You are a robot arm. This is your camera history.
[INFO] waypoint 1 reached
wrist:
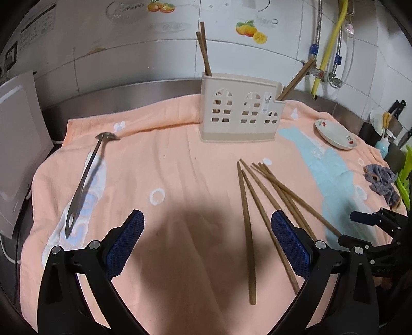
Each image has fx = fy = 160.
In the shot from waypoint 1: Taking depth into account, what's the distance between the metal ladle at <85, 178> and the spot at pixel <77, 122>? 0.22m
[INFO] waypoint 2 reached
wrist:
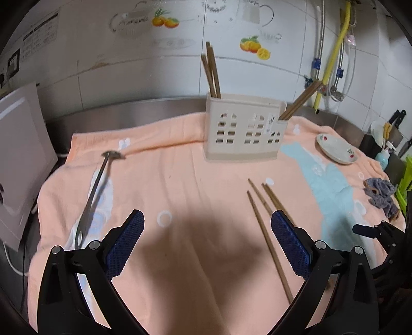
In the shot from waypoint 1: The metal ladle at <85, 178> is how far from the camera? 0.21m
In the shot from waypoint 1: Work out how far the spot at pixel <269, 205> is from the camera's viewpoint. 0.23m
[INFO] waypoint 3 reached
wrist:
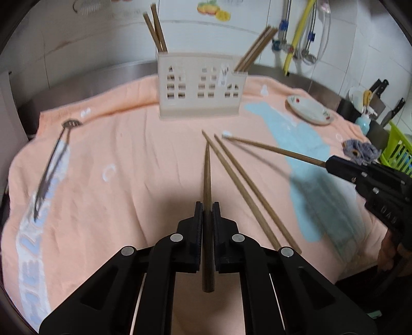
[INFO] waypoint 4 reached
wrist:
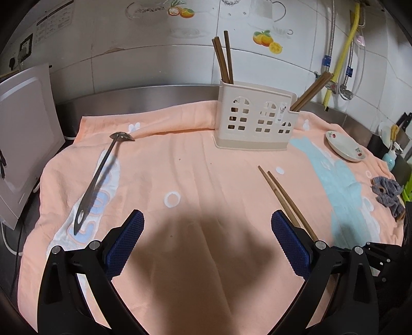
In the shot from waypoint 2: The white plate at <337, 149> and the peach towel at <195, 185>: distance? 0.55m
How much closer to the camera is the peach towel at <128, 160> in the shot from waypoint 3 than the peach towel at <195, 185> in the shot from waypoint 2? 0.07m
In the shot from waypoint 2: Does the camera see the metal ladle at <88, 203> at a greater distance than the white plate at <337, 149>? No
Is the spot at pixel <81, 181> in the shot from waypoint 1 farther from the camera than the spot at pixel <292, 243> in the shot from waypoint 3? Yes
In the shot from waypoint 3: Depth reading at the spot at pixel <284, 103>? 0.47m
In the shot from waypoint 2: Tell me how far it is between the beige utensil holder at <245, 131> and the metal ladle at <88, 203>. 0.33m
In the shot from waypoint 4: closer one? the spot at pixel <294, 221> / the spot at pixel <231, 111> The spot at pixel <294, 221>
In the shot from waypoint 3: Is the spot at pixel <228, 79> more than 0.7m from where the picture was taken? No
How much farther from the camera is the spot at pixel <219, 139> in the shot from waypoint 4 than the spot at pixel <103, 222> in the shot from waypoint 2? 0.13m
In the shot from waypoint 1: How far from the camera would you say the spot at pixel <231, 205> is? 0.23m
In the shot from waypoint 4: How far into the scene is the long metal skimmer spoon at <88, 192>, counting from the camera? 0.20m
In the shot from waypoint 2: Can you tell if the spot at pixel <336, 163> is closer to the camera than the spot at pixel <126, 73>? No
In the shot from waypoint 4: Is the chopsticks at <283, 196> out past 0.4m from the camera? No
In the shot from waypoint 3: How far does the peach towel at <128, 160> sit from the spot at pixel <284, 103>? 0.50m
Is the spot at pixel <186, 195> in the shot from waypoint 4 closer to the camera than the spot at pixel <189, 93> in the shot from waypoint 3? Yes
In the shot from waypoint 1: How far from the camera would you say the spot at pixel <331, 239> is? 0.18m
